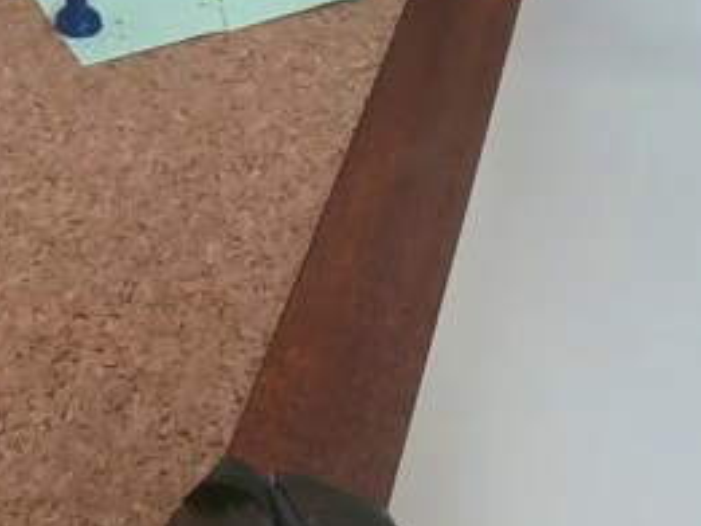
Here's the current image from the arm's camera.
### Where along the depth axis is point (76,73), counting from the camera? Measure in millimetres. Tell me briefly.
It's 163 millimeters away.

### How far is point (251,385) from me, looking through this camera? Measure in millimetres. Tell me briefly.
121 millimeters or so.

### What's the distance to point (517,224) from the camera position? Measure in millimetres. Tell me briefly.
The depth is 170 millimeters.

### Estimate the camera's range to point (22,315). Measure in millimetres. Tell me briefly.
Somewhere near 124 millimeters.

### How far is point (409,1) away from point (251,385)? Measure in millimetres. Tell me briefly.
Around 90 millimeters, point to point.

### What's the as-the-crow-flies distance from point (245,167) to point (76,73)? Measure in millimetres. Tell me briefly.
About 34 millimeters.

